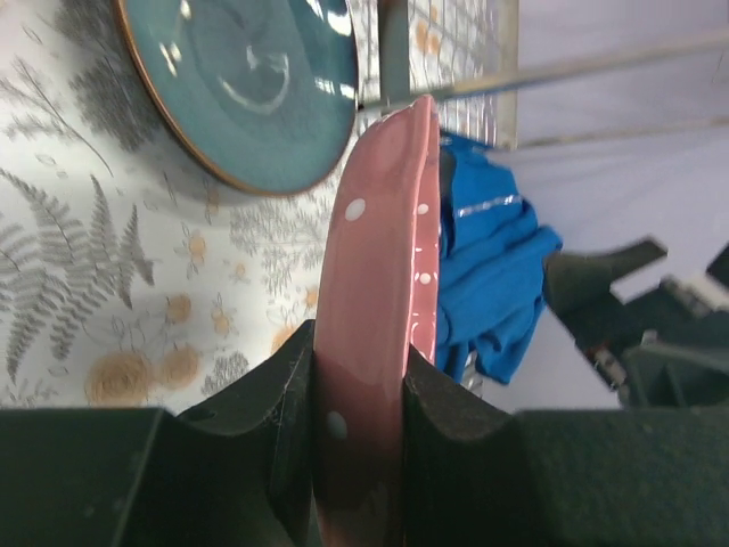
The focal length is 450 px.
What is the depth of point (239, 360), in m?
0.340
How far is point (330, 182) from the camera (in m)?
0.421
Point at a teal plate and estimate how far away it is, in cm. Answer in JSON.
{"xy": [252, 79], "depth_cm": 30.8}
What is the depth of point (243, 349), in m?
0.341
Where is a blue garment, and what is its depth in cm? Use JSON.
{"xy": [494, 247], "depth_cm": 62.1}
